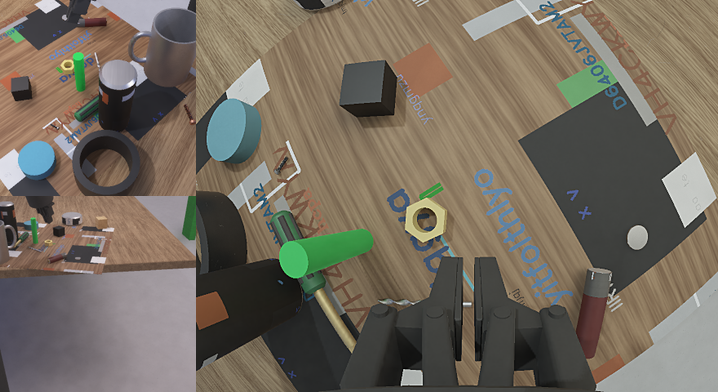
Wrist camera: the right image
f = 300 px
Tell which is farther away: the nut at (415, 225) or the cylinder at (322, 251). the nut
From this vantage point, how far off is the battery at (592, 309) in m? about 0.182 metres
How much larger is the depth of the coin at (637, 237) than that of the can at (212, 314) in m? about 0.075 metres
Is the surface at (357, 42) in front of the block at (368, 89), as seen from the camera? no
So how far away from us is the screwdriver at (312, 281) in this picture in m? about 0.199 metres
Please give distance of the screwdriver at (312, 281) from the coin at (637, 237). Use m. about 0.240 metres
